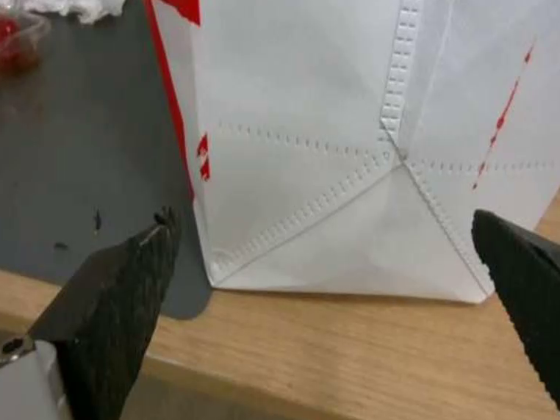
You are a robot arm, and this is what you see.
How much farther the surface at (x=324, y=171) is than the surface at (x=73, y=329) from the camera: 11 centimetres.
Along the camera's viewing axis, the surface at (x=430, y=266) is 22 centimetres out.
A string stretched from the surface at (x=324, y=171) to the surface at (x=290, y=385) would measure 10 centimetres.
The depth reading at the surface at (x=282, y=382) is 21 centimetres.
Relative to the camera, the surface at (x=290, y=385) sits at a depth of 21 centimetres.
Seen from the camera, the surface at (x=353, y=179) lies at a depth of 19 centimetres.
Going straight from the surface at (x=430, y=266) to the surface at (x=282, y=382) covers 11 centimetres.
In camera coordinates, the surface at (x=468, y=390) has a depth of 22 centimetres.
